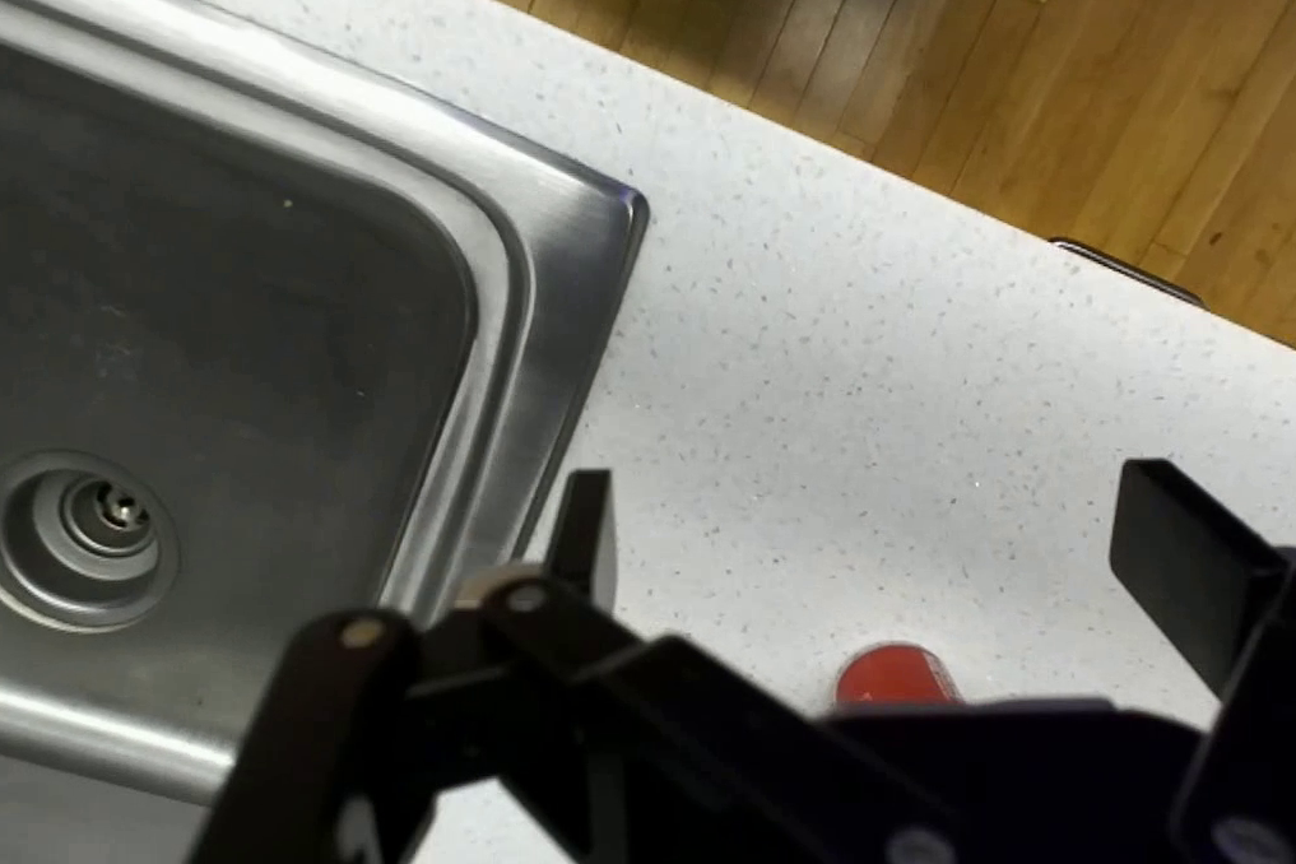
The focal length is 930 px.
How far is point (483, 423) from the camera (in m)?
0.372
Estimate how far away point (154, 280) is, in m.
0.477
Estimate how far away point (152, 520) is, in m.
0.521
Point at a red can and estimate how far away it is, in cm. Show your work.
Location: (895, 678)
Endpoints: (839, 676), (948, 672)
Size in the image = √((948 − 839)² + (676 − 672)²) = 109 px
Actual size ≈ 5.1 cm
Depth = focal length × actual size ÷ size in the image = 930 × 5.1 ÷ 109 = 43.5 cm
